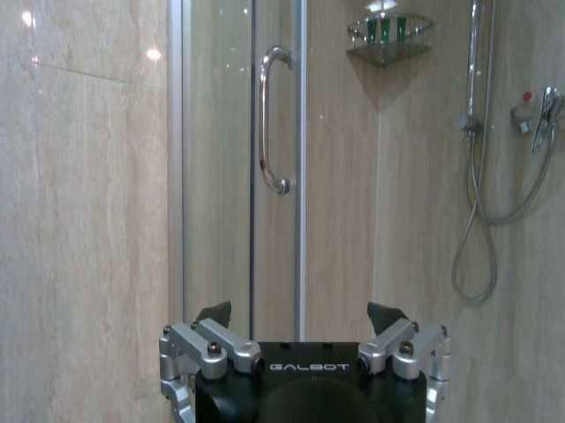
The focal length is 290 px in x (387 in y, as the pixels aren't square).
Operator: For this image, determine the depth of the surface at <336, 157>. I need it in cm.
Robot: 103.3 centimeters
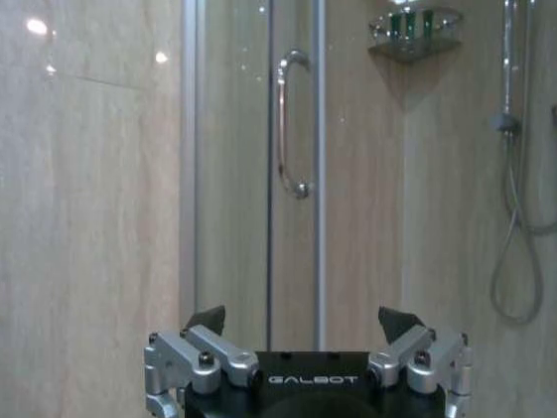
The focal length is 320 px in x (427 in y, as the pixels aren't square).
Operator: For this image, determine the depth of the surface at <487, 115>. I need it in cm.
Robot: 95.5 centimeters
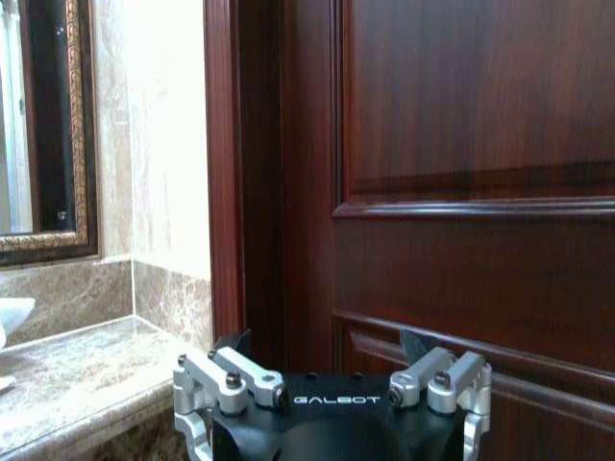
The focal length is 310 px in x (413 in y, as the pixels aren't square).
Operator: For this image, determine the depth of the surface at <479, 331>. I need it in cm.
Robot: 41.3 centimeters
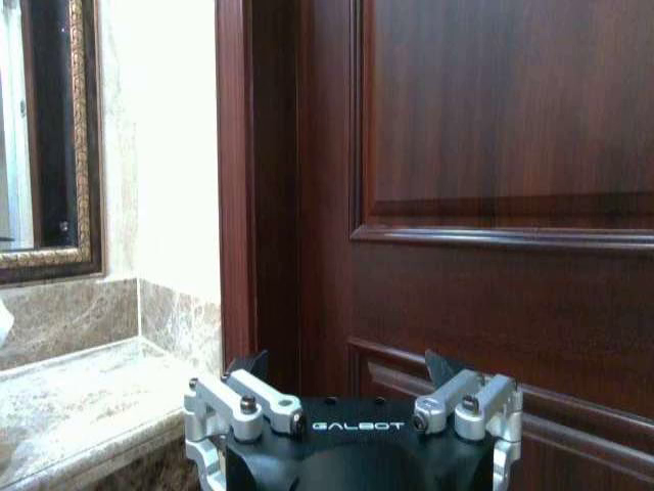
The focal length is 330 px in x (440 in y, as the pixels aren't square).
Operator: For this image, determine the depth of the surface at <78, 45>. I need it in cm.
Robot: 69.7 centimeters
